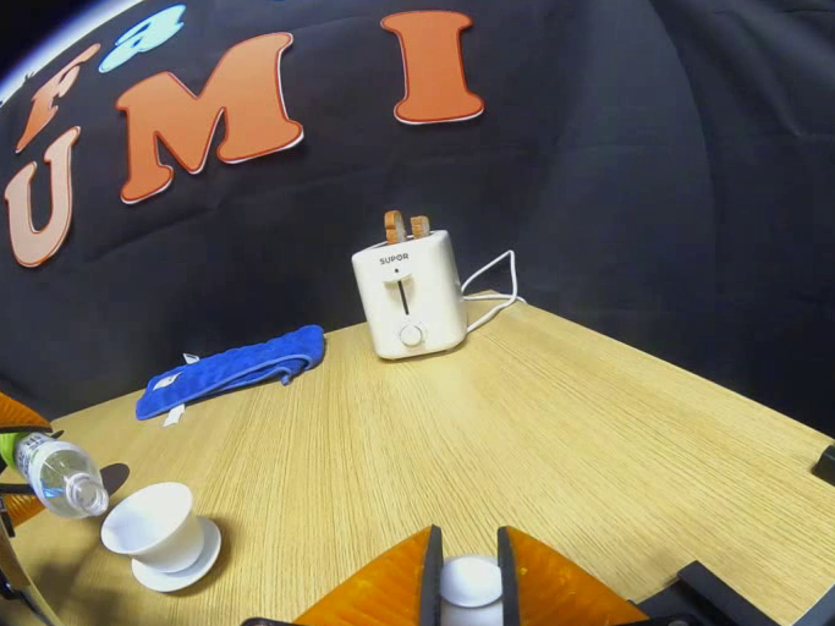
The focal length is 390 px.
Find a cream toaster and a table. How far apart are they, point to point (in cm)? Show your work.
Cream toaster: pixel (410, 292), depth ≈ 52.2 cm
Table: pixel (534, 424), depth ≈ 31.9 cm
Difference across the image ≈ 21.2 cm
Depth difference = 52.2 - 31.9 = 20.3 cm
Distance = √(difference across the image² + depth difference²) = √(21.2² + 20.3²) = 29.4 cm
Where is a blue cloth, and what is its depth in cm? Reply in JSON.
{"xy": [230, 367], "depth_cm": 58.4}
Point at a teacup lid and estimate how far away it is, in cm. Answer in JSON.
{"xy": [470, 585], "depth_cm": 10.7}
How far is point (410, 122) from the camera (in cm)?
63.9
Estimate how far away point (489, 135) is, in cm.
70.1
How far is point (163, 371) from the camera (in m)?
0.677
